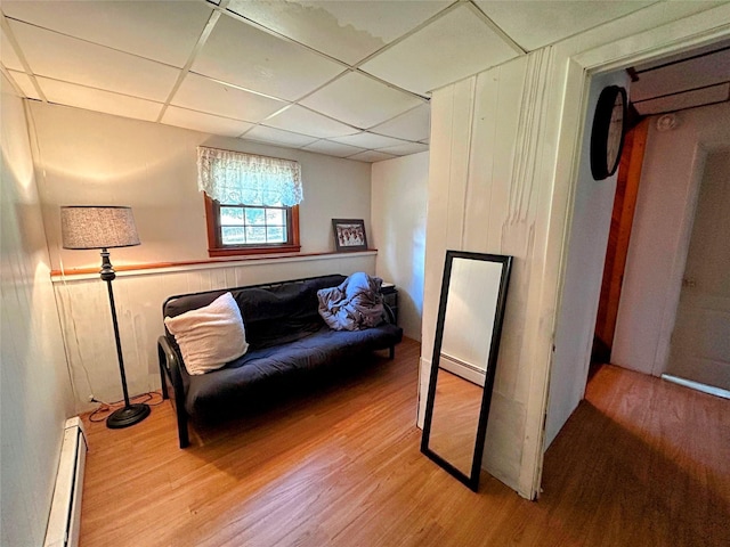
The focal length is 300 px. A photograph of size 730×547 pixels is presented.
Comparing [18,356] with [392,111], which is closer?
[18,356]

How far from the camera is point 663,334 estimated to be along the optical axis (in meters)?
2.68

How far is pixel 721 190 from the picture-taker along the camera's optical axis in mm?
2400

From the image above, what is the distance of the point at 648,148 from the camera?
262cm

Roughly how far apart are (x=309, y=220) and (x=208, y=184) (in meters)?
1.09

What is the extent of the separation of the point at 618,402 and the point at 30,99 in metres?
4.69

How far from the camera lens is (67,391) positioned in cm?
212

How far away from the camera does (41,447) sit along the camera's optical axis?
1.30m

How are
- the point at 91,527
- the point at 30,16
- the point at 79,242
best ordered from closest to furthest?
the point at 30,16
the point at 91,527
the point at 79,242

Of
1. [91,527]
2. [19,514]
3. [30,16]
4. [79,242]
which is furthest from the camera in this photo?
[79,242]

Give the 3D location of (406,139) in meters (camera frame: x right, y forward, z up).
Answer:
(0.39, 2.78, 1.25)

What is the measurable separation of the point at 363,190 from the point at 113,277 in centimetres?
270

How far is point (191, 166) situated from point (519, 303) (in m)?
2.74

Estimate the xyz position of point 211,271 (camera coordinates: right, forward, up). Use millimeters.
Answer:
(-1407, 2729, 16)

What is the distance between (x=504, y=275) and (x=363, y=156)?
2.52m

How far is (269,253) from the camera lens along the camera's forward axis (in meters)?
3.09

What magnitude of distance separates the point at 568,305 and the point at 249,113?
8.09ft

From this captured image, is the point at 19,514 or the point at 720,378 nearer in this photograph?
the point at 19,514

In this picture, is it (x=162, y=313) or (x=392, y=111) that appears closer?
(x=392, y=111)

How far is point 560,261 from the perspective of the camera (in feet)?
4.48

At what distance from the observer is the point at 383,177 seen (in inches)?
147

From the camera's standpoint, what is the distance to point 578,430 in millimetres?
2061

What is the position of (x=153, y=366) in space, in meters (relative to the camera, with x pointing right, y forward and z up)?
(-1.77, 2.49, -0.78)
